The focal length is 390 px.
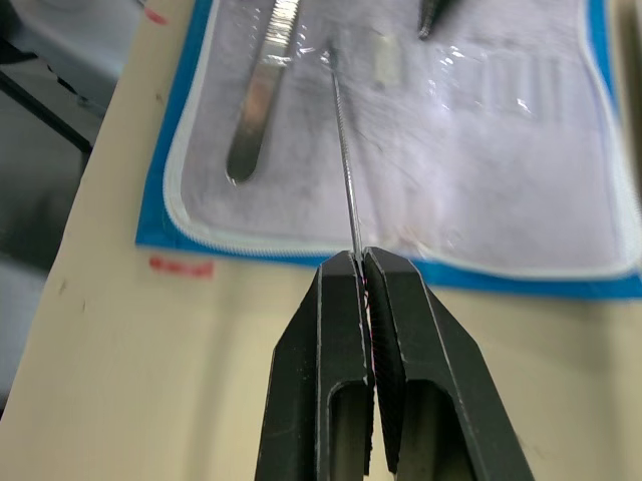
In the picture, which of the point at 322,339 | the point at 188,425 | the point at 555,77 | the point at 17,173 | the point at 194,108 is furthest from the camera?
the point at 17,173

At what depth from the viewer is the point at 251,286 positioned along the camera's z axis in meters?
0.142

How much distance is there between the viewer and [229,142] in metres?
0.151

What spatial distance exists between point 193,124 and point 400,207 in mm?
89

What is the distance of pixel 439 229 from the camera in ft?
0.519

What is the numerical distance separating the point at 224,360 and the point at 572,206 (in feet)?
0.536

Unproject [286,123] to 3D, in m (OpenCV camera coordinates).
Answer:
(-0.014, -0.045, 0.155)

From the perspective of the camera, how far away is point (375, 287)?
0.078 metres

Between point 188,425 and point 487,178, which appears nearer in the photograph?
point 188,425

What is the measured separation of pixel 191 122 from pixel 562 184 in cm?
16.6

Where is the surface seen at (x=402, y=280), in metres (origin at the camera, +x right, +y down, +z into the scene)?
(0.016, 0.008, 0.076)

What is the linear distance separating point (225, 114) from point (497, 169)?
4.66 inches

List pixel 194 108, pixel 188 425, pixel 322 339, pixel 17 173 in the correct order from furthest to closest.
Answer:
pixel 17 173 → pixel 194 108 → pixel 188 425 → pixel 322 339

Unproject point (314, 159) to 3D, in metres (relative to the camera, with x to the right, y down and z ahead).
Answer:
(-0.002, -0.030, 0.154)

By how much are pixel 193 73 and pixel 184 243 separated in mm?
83

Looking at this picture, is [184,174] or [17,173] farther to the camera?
[17,173]

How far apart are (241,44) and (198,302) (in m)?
0.107

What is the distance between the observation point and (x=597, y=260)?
0.560 feet

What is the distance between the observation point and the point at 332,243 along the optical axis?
0.148 metres

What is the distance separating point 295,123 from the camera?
6.13 inches

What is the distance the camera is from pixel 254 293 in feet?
0.464

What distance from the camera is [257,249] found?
0.142 metres

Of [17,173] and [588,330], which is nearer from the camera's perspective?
[588,330]
